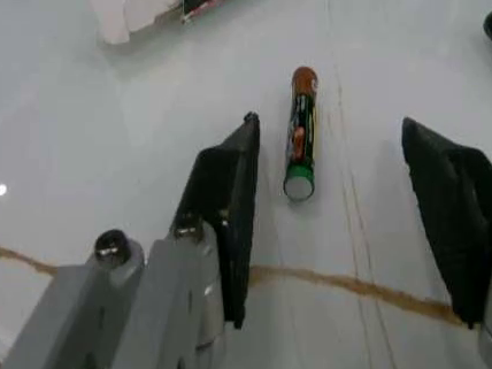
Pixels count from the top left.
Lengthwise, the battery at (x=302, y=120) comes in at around four centimetres.
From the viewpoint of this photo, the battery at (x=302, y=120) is thirteen centimetres away.
